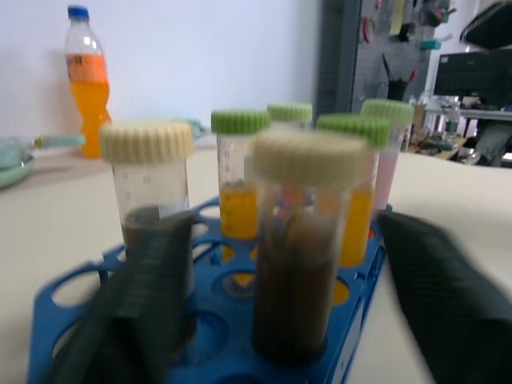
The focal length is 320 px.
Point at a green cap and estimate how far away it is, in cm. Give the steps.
Pixel: (372, 128)
Endpoints: (317, 124), (389, 135)
Apparent size = √((389 - 317)² + (135 - 124)²) = 73 px
Real size ≈ 3.2 cm
Distance = focal length × real size / apparent size = 320 × 3.2 / 73 = 14.0 cm
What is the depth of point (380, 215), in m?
0.10
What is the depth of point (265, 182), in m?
0.09
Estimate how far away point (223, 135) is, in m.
0.17
